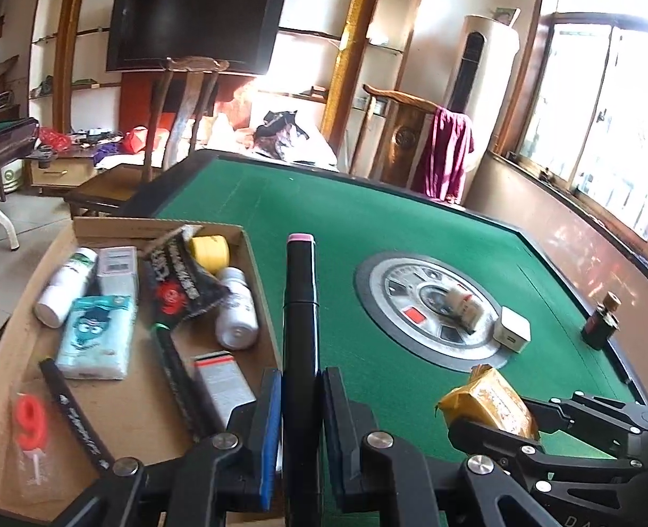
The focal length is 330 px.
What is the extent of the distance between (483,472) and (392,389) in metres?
0.214

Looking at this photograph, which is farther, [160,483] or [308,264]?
[308,264]

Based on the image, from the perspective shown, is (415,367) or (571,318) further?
(571,318)

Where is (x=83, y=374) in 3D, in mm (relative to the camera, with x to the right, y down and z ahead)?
(-166, 74, 171)

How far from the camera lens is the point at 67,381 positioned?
0.170 m

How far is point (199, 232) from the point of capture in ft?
1.095

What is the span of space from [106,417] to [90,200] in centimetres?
111.9

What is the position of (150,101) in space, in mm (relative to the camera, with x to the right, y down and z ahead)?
(-1236, -1223, 1952)

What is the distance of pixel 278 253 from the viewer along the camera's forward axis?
1.330 feet

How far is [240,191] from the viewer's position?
54.9 cm

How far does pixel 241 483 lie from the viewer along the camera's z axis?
0.062 m

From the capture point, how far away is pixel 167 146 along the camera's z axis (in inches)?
39.66

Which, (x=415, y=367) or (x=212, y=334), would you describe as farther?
(x=415, y=367)

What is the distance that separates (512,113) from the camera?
1.746m

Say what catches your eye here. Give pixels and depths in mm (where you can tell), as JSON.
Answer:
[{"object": "cardboard box", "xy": [133, 402], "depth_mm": 181}, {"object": "small dark bottle", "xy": [600, 320]}, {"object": "black marker", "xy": [302, 349], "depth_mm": 120}]

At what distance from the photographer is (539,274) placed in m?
0.601

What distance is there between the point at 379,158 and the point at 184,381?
139.1cm

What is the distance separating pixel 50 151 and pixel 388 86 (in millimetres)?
2089
